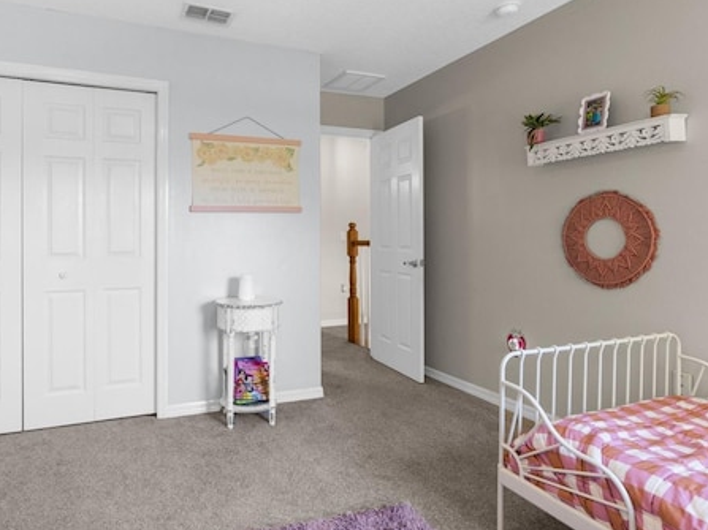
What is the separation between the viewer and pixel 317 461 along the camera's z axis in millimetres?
2565

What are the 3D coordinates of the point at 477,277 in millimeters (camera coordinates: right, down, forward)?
(853, 83, 3673)

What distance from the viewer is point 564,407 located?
9.94 feet

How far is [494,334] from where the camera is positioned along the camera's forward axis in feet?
11.6

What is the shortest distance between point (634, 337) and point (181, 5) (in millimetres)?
2881

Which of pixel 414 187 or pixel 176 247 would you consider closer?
pixel 176 247

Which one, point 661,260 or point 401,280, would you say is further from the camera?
point 401,280

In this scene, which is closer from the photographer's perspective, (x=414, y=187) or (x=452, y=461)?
(x=452, y=461)

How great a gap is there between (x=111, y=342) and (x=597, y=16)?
3.33 m

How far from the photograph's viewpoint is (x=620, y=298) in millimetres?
2761

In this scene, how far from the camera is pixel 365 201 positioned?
665 centimetres

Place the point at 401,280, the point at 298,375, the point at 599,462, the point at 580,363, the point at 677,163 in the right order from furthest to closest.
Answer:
the point at 401,280 → the point at 298,375 → the point at 580,363 → the point at 677,163 → the point at 599,462

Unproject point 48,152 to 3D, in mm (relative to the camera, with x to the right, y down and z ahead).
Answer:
(-1792, -658, 2717)

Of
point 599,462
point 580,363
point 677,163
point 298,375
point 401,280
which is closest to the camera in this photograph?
point 599,462

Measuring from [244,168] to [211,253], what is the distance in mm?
604

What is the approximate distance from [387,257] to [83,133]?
2.52 m

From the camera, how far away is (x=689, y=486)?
1.49m

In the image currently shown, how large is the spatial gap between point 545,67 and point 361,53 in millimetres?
1203

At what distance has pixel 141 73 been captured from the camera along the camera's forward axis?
2.91 m

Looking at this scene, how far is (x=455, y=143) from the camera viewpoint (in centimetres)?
381

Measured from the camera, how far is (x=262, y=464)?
8.22 feet

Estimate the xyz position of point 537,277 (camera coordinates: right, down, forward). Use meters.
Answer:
(1.10, 0.07, 3.22)

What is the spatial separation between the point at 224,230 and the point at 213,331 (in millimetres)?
666
